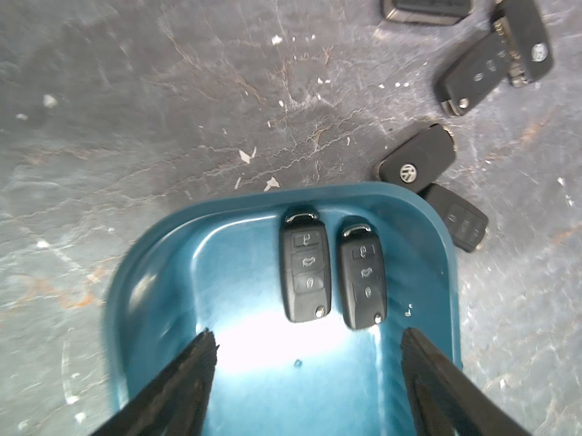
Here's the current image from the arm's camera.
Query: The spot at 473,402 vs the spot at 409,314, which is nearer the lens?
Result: the spot at 473,402
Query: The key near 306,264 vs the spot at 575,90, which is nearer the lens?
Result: the key near 306,264
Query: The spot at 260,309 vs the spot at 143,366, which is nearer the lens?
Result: the spot at 143,366
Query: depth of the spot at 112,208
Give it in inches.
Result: 6.2 inches
